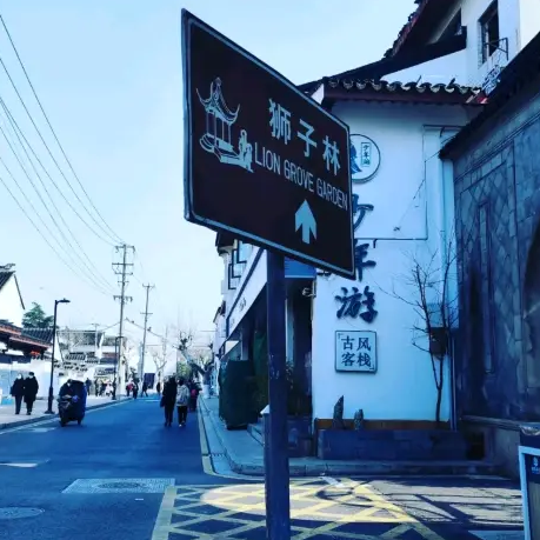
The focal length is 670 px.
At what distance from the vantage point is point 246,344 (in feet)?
99.2

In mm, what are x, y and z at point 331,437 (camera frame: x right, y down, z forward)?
(1104, 3014, 12111)

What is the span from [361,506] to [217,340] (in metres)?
43.5

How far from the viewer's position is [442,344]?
1268 cm

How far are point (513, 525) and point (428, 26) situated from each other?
14101mm

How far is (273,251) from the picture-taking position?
10.4 ft

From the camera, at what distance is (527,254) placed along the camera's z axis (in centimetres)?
1017

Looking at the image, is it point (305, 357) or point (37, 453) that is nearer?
point (37, 453)

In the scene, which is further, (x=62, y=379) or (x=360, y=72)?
(x=62, y=379)

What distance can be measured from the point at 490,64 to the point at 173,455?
429 inches

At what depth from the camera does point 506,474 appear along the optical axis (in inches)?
437

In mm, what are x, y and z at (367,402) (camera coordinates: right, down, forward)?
(1848, 2516, 12714)

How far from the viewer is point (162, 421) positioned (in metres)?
27.2

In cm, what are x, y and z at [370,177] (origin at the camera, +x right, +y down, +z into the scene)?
(198, -184, 1334)

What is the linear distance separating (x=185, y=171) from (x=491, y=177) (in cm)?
988

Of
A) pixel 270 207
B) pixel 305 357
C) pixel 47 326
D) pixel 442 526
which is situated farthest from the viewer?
pixel 47 326

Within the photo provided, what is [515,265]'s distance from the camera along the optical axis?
10.6m

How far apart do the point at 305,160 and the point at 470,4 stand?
14023 millimetres

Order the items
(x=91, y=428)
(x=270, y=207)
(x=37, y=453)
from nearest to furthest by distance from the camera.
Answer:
(x=270, y=207), (x=37, y=453), (x=91, y=428)

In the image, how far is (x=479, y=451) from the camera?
1208 centimetres

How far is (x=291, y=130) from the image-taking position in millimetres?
3437

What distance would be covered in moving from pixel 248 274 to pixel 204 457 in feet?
27.1
